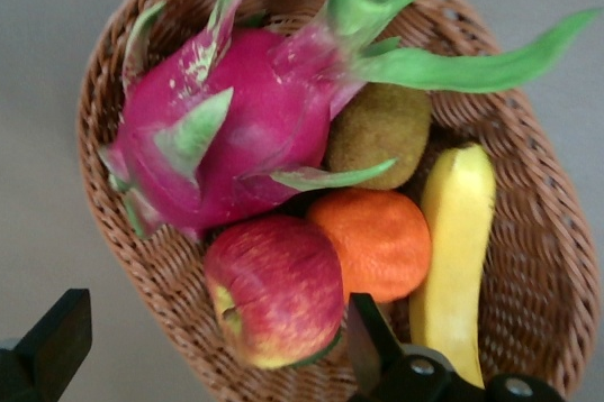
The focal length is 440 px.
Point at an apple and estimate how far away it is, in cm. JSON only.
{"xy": [272, 271], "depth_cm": 19.5}
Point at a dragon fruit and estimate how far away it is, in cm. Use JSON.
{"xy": [219, 142], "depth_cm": 17.7}
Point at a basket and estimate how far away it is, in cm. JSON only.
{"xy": [540, 289], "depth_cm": 25.1}
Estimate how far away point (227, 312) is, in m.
0.21
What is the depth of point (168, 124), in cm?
18.3
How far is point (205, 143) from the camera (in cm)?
16.6
